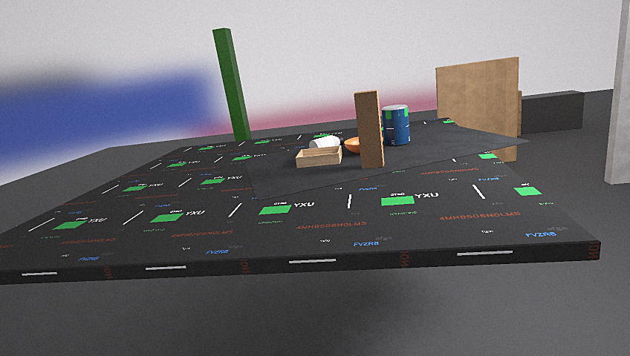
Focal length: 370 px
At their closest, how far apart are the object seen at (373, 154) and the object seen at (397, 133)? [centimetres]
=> 17.0
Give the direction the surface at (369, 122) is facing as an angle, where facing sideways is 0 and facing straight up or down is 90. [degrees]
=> 0
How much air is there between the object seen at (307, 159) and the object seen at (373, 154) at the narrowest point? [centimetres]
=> 7.2
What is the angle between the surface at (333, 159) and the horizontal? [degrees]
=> 90
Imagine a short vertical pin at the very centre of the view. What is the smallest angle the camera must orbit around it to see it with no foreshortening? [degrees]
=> 17
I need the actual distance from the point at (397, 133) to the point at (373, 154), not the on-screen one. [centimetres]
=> 20.2
